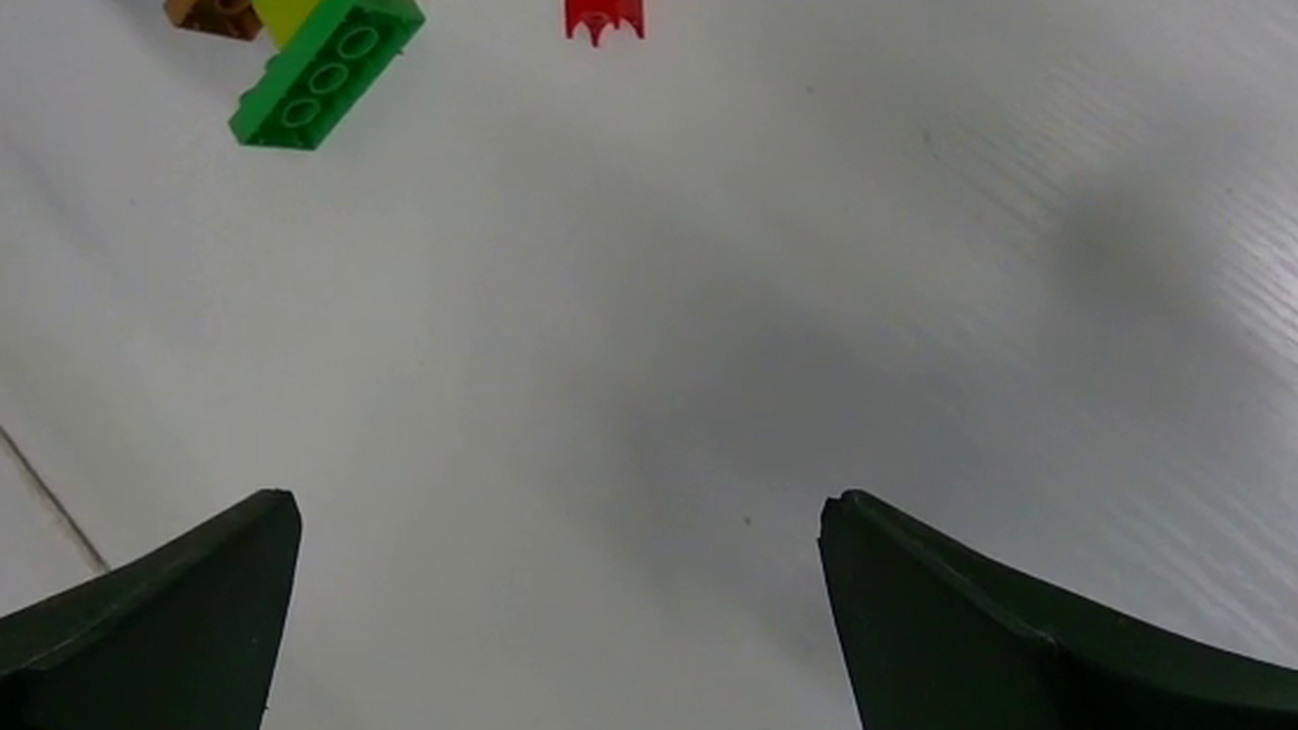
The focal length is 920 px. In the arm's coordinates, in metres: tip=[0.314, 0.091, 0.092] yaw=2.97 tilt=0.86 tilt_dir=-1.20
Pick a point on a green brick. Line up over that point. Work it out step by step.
Green brick: pixel (290, 112)
Going straight down, the gripper lands at: (773, 409)
Gap right in the picture ≈ -0.154 m
Gap up in the picture ≈ 0.087 m
Picture right, in the arm's axes = (cos(yaw), sin(yaw)) = (cos(2.97), sin(2.97)) = (-0.985, 0.171)
Picture up, in the arm's axes = (-sin(yaw), cos(yaw)) = (-0.171, -0.985)
Move = gap right × picture right + gap up × picture up = -0.154 × (-0.985, 0.171) + 0.087 × (-0.171, -0.985) = (0.137, -0.112) m
New position = tip + move = (0.314, 0.091) + (0.137, -0.112) = (0.451, -0.021) m
Distance to move = √(0.137² + (-0.112)²) = 0.177 m
Lined up to begin with (within 0.02 m)? 0.177 ≥ 0.02, so no
